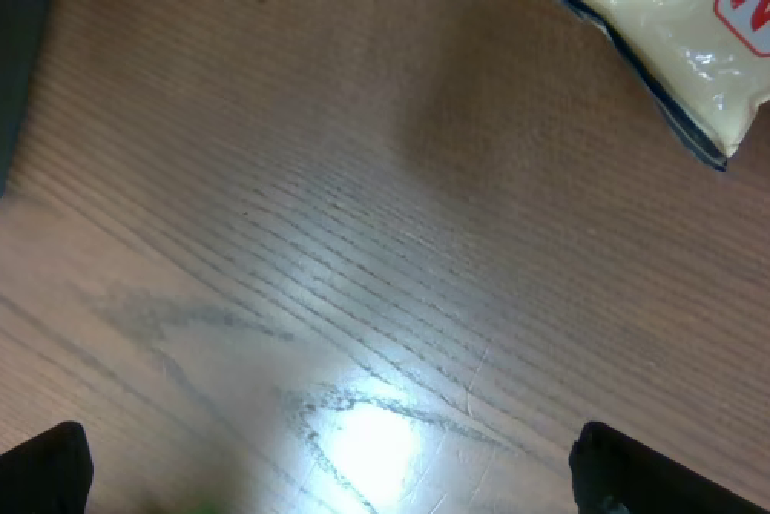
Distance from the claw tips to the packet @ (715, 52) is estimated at 145 mm.
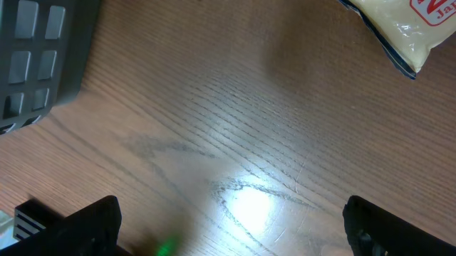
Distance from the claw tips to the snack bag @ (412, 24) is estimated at 144 mm.
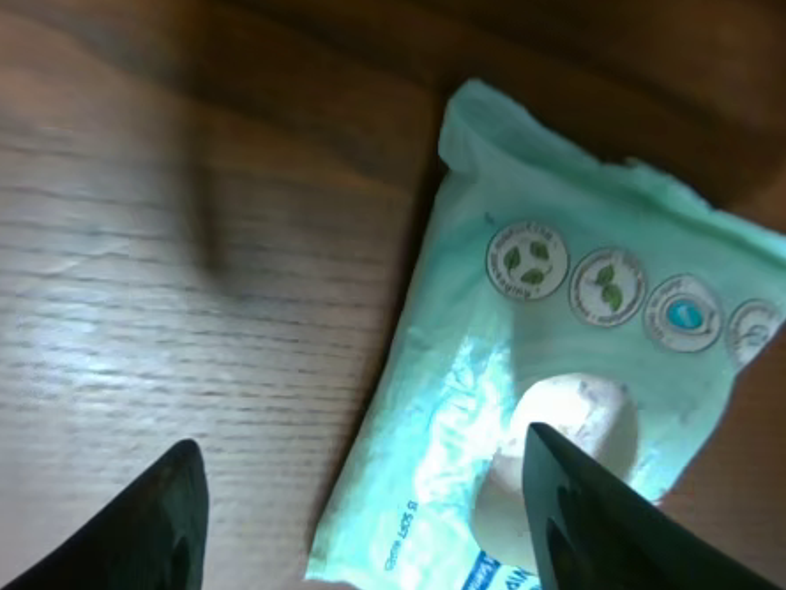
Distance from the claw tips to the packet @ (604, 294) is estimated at 65 mm.
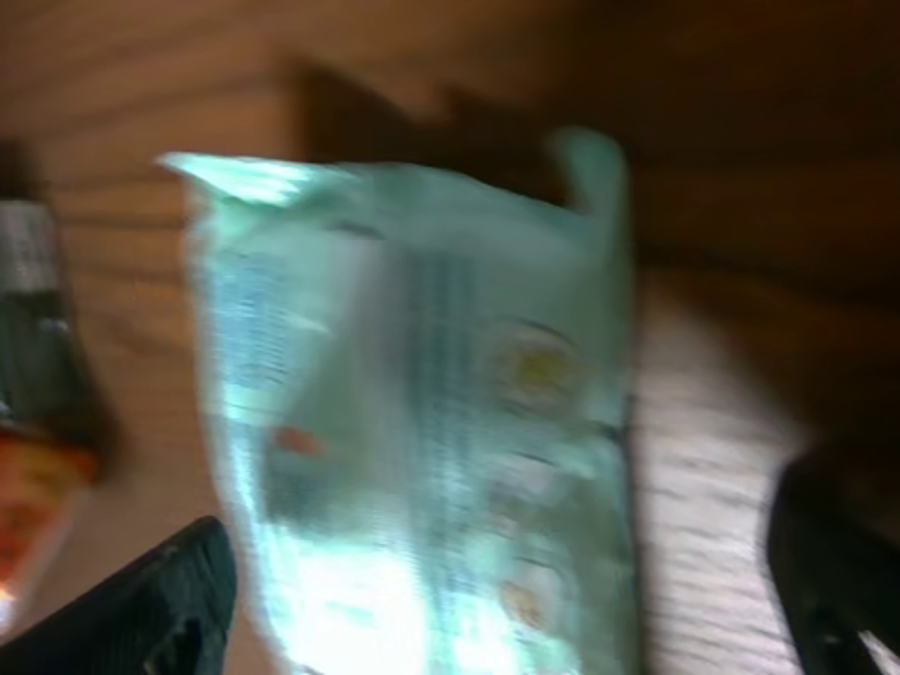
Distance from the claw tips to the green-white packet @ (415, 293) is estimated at 43 mm.
